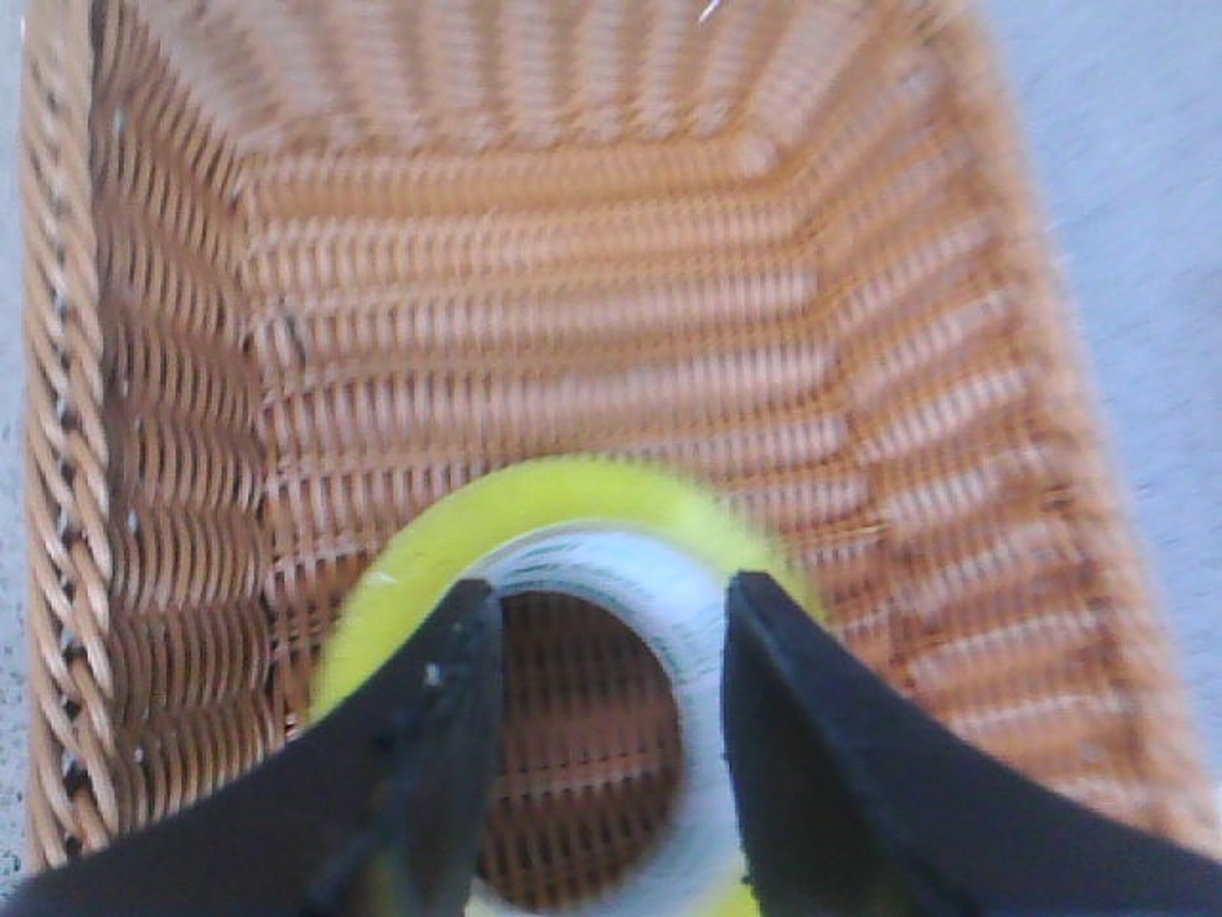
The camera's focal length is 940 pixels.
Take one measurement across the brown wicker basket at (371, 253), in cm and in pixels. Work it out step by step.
Actual size: about 24.8 cm
Edges: (29, 431), (1093, 422)
Apparent size = sqrt((1093 - 29)^2 + (431 - 422)^2) = 1064 px
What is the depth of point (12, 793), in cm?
22.4
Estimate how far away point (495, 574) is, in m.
0.21
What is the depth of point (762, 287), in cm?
30.2
